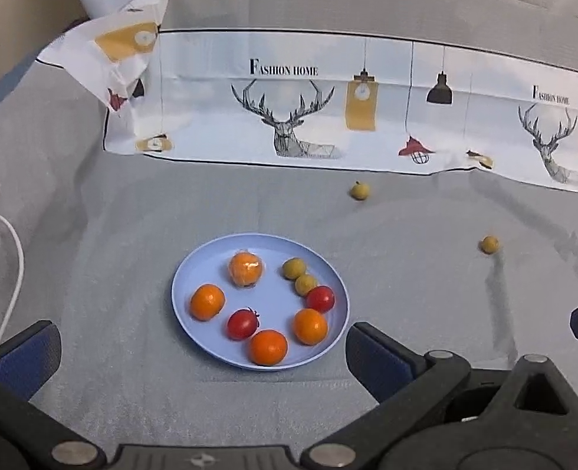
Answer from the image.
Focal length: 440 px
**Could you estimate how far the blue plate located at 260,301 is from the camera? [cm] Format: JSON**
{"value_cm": 49.2}

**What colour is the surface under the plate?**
The surface under the plate is grey.

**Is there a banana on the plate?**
No, there is no banana.

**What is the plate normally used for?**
It is normally used for holding or serving food.

